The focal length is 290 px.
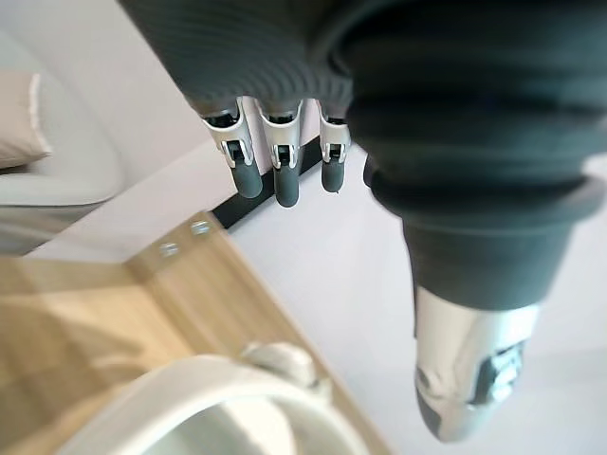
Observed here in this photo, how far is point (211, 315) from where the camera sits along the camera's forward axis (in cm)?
19.2

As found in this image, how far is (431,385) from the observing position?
93mm

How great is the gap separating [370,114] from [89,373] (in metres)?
0.165

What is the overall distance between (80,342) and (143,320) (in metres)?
0.033

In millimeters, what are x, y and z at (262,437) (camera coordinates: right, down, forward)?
(-21, 85, 120)

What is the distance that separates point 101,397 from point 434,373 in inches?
5.72

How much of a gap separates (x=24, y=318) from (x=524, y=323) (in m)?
0.188

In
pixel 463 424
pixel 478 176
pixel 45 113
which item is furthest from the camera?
pixel 45 113

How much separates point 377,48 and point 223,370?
9.9 cm

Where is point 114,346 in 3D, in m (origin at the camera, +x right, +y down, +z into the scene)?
(-0.094, 0.053, 0.137)

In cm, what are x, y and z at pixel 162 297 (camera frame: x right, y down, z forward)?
(-10.0, 4.2, 19.2)

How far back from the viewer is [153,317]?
18.1cm

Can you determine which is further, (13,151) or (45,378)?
(13,151)

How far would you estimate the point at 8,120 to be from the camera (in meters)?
0.585

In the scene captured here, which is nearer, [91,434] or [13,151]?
[91,434]

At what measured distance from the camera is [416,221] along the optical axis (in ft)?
0.200

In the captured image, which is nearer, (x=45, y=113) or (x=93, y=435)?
(x=93, y=435)

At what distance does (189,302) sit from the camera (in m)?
0.193

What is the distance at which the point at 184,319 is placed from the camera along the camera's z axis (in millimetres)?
189

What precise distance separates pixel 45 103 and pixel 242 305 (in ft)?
3.120

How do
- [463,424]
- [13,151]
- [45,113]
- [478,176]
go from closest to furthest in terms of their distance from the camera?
[478,176] → [463,424] → [13,151] → [45,113]

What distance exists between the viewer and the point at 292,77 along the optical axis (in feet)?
0.230

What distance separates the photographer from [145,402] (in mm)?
75
